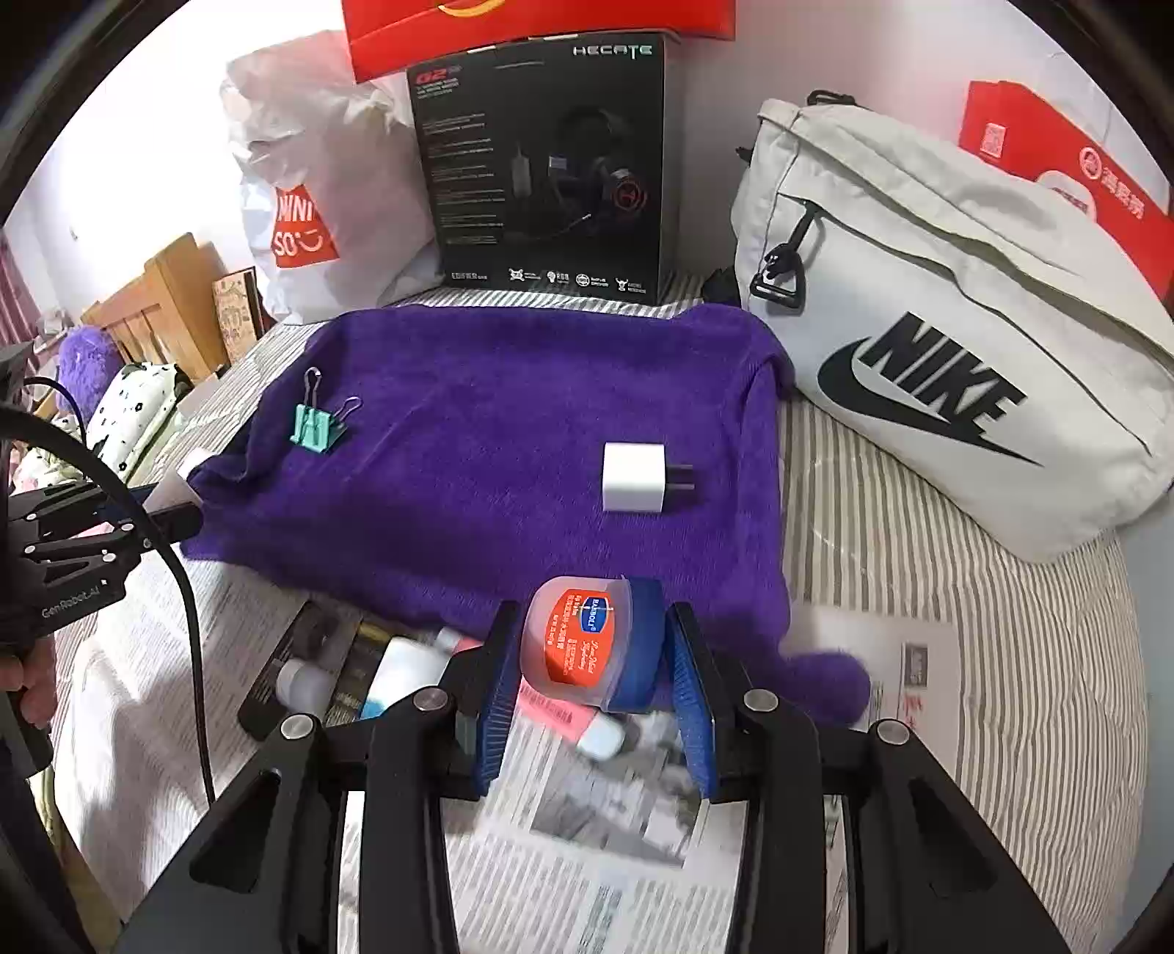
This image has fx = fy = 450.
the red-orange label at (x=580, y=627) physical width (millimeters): 16
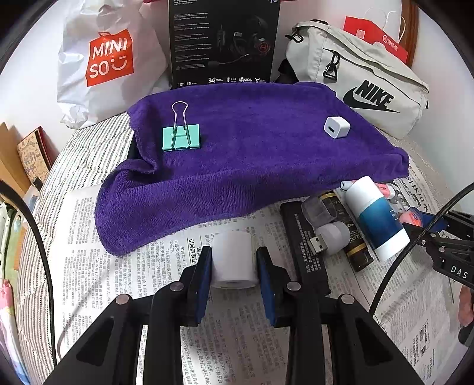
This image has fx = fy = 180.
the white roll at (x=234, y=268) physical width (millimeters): 26
